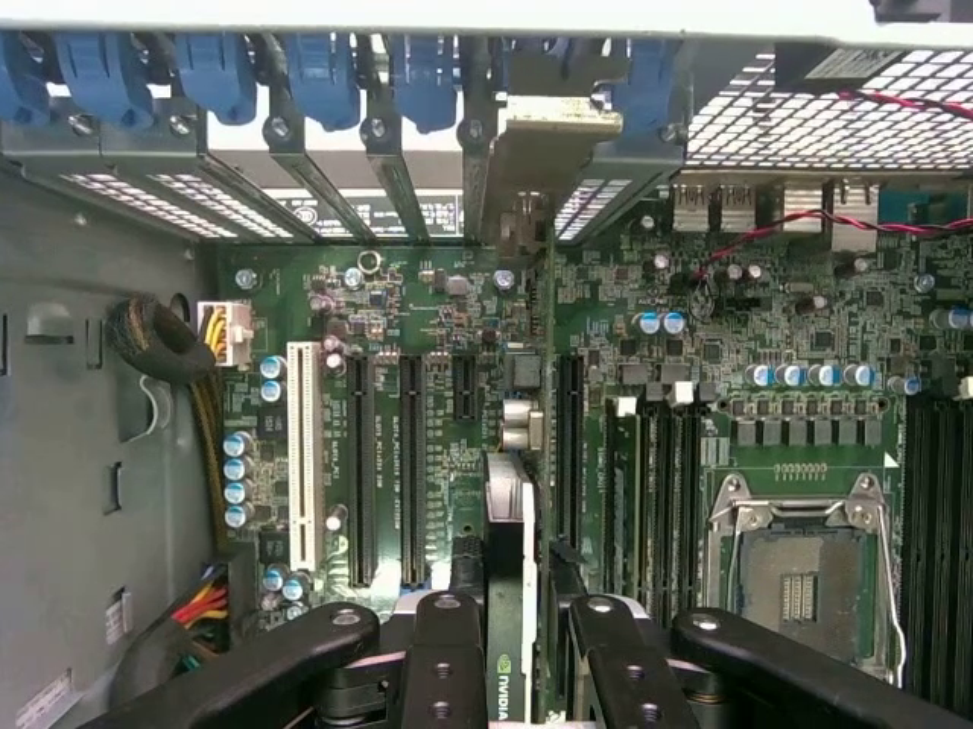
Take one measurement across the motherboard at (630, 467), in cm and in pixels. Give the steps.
Real size ≈ 27.3 cm
Endpoints: (228, 482), (906, 458)
Size in pixels = √((906 - 228)² + (482 - 458)²) = 678 px
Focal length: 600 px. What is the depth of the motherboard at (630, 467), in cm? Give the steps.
Depth = focal length · real size / size in pixels = 600 · 27.3 / 678 = 24.2 cm
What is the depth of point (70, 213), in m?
0.155
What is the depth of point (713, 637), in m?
0.093
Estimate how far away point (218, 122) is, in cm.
12.0
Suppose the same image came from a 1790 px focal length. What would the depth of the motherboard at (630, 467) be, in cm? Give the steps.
Depth = focal length · real size / size in pixels = 1790 · 27.3 / 678 = 72.1 cm
